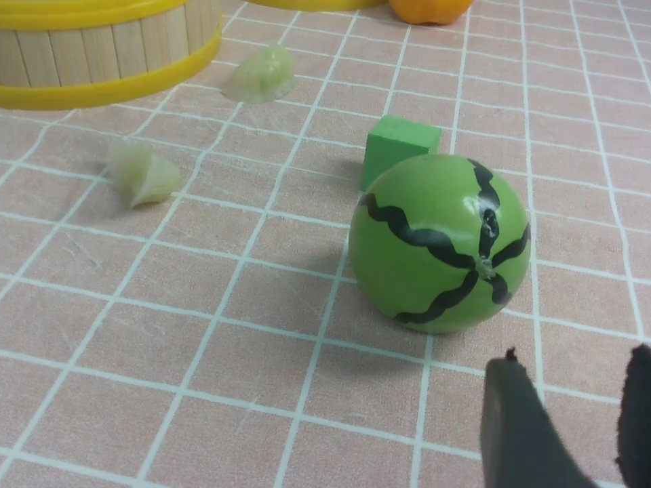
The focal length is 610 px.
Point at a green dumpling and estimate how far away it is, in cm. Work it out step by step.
Location: (142, 175)
Endpoints: (122, 200), (155, 153)
Span in pixels = √((155 − 122)² + (200 − 153)²) = 57 px
Actual span ≈ 3.2 cm
Depth = focal length × actual span / span in pixels = 610 × 3.2 / 57 = 34.2 cm
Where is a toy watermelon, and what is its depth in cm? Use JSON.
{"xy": [438, 245], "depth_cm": 22.9}
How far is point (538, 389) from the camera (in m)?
0.26
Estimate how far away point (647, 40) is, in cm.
52.4
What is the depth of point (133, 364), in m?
0.26
